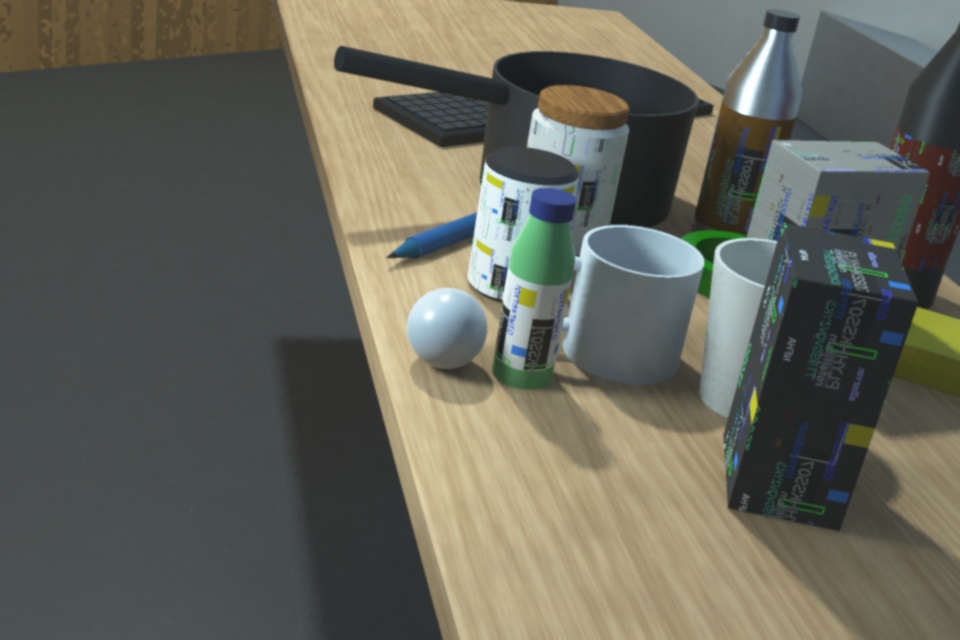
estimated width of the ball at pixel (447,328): 5.5 centimetres
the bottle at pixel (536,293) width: 4.3 centimetres
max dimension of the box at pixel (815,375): 17.9 centimetres
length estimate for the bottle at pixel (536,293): 14.2 centimetres
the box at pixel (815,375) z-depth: 69.7 centimetres
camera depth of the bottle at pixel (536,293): 80.7 centimetres
